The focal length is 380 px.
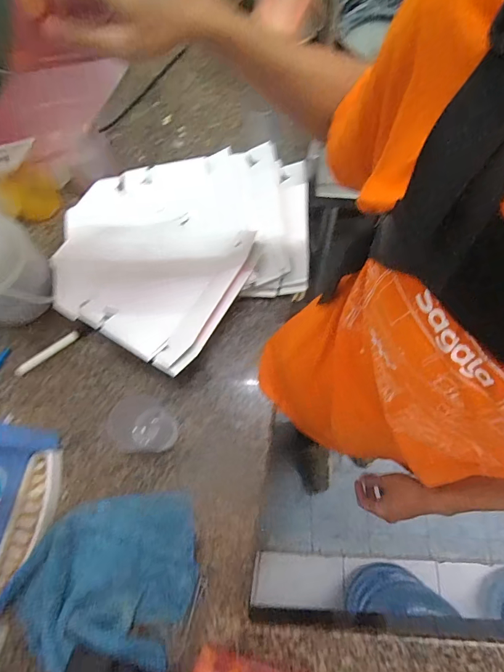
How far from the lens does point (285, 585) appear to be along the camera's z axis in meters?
1.21

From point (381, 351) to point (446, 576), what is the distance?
129.0 centimetres

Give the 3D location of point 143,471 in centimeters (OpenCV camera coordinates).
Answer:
(-17.9, 22.5, 62.5)

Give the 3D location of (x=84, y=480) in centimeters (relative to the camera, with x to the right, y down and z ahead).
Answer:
(-27.5, 23.8, 62.1)

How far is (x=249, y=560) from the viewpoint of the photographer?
56.8 centimetres

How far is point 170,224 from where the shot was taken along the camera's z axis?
760 mm

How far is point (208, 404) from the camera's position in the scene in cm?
65.6

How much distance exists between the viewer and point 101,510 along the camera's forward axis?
59.9 cm

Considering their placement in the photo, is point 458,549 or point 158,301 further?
point 458,549

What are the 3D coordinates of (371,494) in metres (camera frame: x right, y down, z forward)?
(0.204, 0.269, 0.644)

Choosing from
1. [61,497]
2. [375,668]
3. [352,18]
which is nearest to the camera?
[375,668]

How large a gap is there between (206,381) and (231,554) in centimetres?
27.3

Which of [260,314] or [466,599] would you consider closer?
[260,314]

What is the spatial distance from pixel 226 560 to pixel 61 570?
246mm

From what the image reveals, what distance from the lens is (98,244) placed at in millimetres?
725

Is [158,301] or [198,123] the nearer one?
[158,301]

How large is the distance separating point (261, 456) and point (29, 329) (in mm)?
492

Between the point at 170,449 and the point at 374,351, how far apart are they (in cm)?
43.1

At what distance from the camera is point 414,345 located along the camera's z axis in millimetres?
279

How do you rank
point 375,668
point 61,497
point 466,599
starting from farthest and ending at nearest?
point 466,599
point 61,497
point 375,668

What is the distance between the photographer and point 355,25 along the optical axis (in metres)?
0.84

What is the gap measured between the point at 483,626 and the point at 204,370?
59.6 cm

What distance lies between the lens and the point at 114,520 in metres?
0.59
